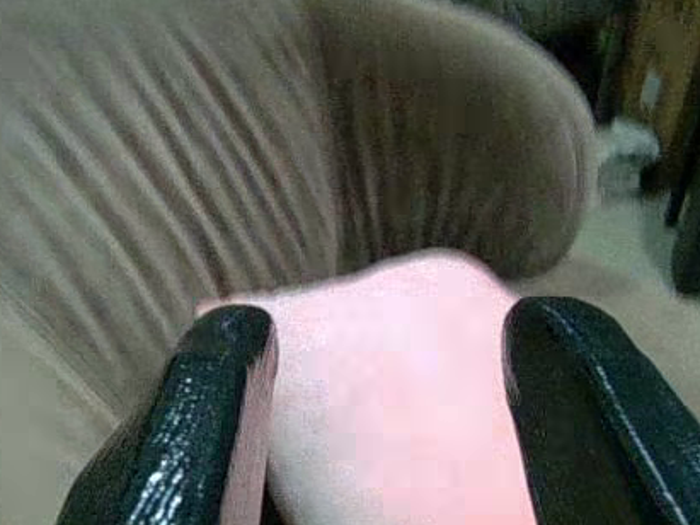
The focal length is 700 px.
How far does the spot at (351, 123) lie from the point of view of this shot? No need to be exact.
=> about 72 centimetres
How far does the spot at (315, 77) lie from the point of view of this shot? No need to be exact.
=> about 70 centimetres
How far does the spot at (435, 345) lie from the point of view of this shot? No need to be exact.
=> about 51 centimetres
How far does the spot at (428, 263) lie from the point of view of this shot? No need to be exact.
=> about 58 centimetres
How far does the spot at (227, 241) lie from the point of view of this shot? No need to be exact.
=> about 61 centimetres
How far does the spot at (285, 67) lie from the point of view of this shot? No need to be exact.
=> about 68 centimetres
